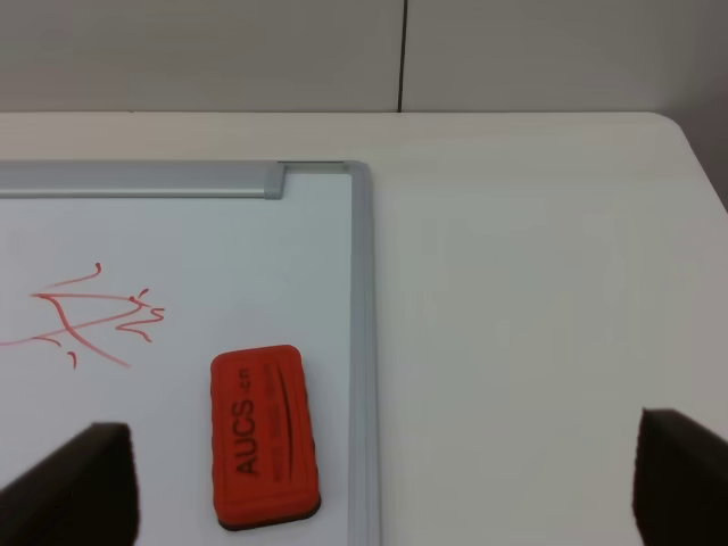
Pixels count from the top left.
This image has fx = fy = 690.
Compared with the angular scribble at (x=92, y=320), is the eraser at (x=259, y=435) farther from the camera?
No.
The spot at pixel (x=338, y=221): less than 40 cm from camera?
No.
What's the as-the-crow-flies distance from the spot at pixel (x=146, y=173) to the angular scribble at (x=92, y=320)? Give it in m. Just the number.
0.150
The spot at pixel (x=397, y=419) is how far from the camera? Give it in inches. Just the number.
16.5
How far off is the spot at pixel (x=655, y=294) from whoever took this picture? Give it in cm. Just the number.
49.5
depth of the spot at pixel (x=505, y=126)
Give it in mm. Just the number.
630
